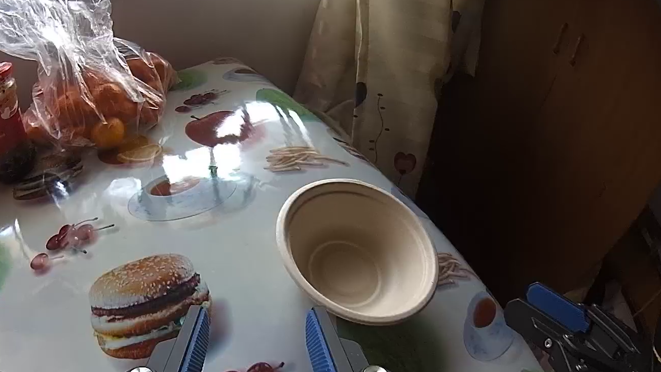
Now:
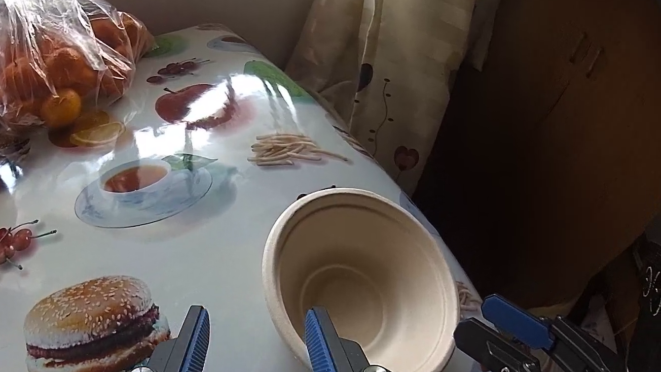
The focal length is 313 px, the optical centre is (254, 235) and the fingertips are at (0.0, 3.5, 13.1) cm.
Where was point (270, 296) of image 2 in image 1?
[286, 259]
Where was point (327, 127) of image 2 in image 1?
[328, 138]
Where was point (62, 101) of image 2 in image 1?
[110, 126]
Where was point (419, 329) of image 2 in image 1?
[407, 284]
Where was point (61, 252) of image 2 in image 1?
[119, 240]
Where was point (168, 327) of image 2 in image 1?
[207, 288]
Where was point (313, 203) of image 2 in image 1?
[311, 190]
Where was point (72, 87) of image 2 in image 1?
[116, 116]
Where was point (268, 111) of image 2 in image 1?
[280, 130]
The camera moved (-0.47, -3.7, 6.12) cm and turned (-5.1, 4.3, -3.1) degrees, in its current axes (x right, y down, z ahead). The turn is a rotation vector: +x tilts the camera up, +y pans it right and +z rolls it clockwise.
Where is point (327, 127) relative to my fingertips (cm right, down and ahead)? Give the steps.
In image 1: (328, 138)
Lens distortion: small
Without the rotation = (328, 138) rotated by (5.1, -4.3, 3.1) degrees = (311, 112)
Disparity in x = 311 − 327 = -16 px
Pixels from centre = 311 − 254 = 57 px
Depth = (focal length × move right − pixels from centre × move ahead) / disparity = (313 × (-0.47) − 57 × 6.12) / (-16) = (-147.11 − 348.84) / (-16) = -495.95 / (-16) = 31.0 cm
Right of the camera ≈ 7.6 cm
Down from the camera ≈ -11.5 cm
From the fingertips = (right, down, depth) − fingertips = (7.6, -11.5, 31.0) − (0.0, 3.5, 13.1) = (7.6, -15.0, 17.9) cm
Between the fingers? no
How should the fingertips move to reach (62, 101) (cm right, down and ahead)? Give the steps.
In image 1: (110, 126)
Lens distortion: too large to triangulate
Depth ≈ 23.0 cm
Right of the camera ≈ -17.9 cm
Down from the camera ≈ -12.5 cm
From the fingertips = (right, down, depth) − fingertips = (-17.9, -12.5, 23.0) − (0.0, 3.5, 13.1) = (-17.9, -16.0, 9.9) cm
Between the fingers? no
